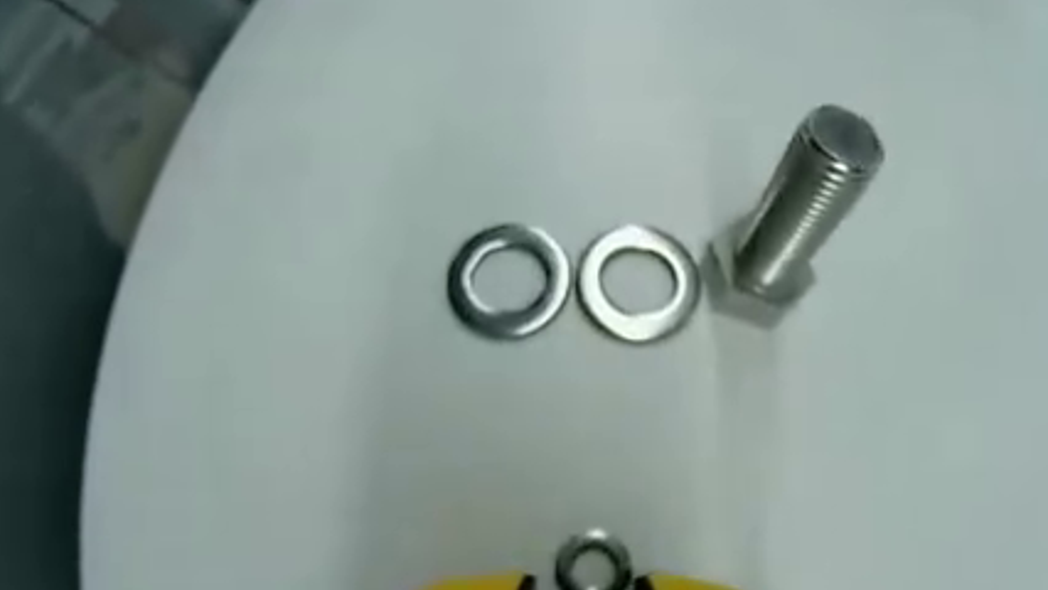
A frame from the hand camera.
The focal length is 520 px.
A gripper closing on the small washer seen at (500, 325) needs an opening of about 3.5cm.
